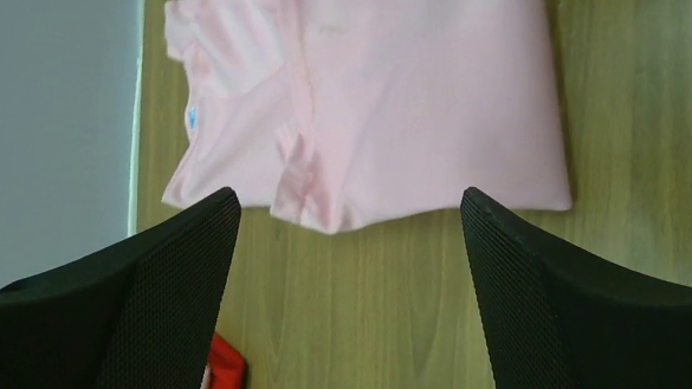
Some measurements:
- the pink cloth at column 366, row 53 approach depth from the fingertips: 144 mm
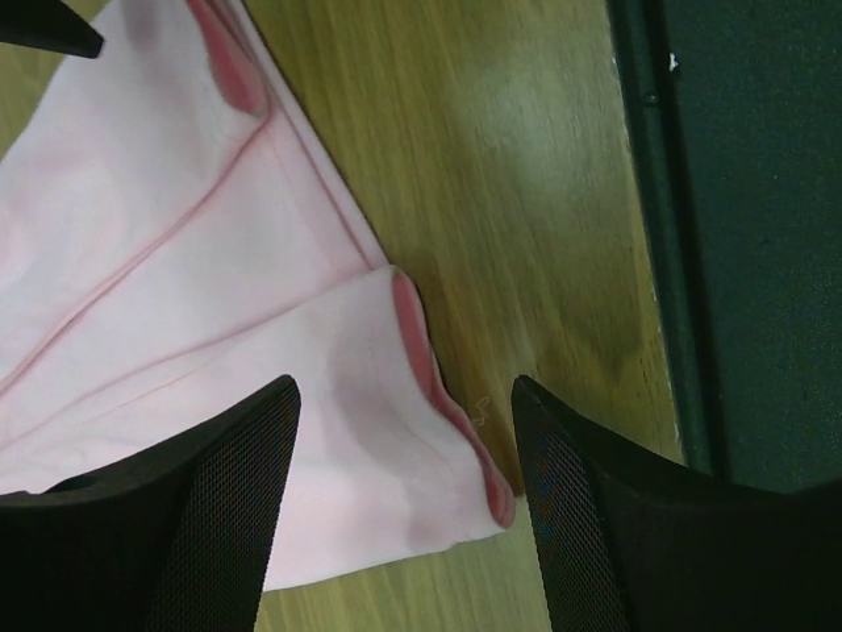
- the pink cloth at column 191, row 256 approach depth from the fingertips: 80 mm
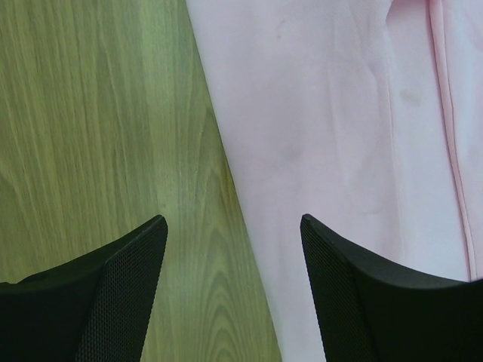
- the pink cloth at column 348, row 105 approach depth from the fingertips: 89 mm
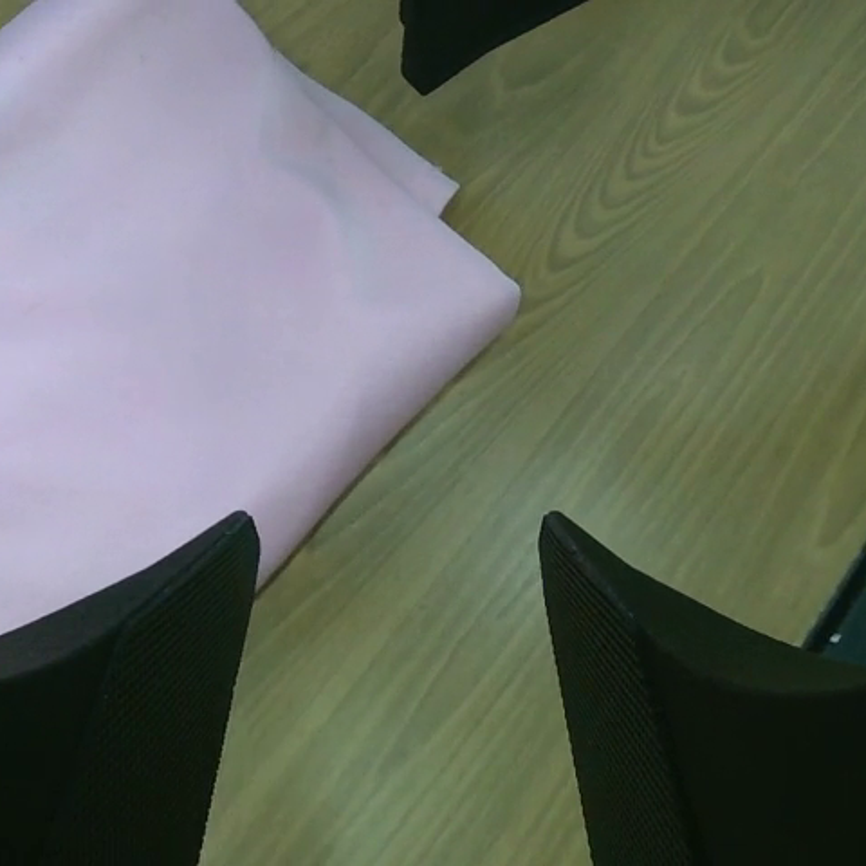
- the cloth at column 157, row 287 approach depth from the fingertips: 116 mm
